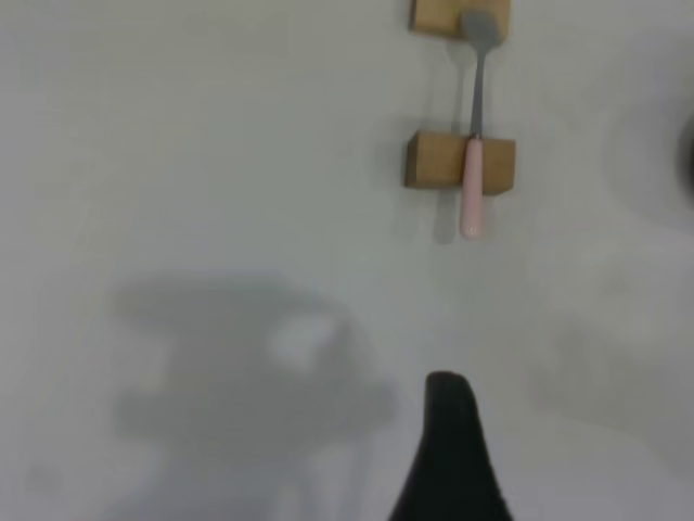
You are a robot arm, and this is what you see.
Query: 0.7 m: is the surface at column 205, row 397 farther than that from the camera?
(1) No
(2) Yes
Result: 1
Query: quick q: the surface at column 8, row 483 farther from cam than the surface at column 656, row 359?
(1) No
(2) Yes
Result: 1
Query: please estimate depth for the surface at column 62, row 492
(1) 0.592 m
(2) 0.384 m
Result: 2
